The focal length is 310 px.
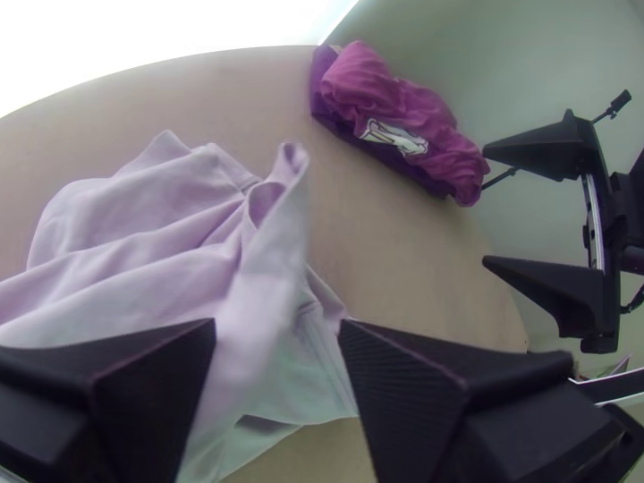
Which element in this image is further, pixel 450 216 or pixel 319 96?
pixel 450 216

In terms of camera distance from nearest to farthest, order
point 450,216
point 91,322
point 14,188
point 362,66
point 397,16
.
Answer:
point 91,322, point 14,188, point 362,66, point 450,216, point 397,16

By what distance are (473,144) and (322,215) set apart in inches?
11.42

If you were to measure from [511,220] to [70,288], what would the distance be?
1470 mm

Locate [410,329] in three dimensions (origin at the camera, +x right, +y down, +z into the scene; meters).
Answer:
(0.103, 0.099, 0.333)

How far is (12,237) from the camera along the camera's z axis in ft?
0.443

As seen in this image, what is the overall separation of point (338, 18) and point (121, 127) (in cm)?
79.6

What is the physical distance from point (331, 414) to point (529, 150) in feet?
0.731

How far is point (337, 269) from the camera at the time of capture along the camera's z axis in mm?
301

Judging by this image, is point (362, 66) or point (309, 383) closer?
point (309, 383)

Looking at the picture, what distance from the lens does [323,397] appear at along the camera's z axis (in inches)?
7.02

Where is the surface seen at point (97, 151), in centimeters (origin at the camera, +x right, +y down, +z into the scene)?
(-18.1, -7.7, 19.8)

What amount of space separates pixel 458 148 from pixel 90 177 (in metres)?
0.447

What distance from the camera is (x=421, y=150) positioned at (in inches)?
15.26

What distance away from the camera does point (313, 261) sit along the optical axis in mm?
287

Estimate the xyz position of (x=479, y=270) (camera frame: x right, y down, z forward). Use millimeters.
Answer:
(283, 49, 497)

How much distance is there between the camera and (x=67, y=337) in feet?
0.345

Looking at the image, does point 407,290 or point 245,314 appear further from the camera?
point 407,290

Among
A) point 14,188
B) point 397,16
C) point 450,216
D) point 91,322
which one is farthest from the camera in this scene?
point 397,16

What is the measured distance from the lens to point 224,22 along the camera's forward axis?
489 millimetres

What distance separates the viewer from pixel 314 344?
6.85 inches

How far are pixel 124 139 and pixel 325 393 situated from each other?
0.837 ft

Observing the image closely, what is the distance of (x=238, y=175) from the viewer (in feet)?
0.728
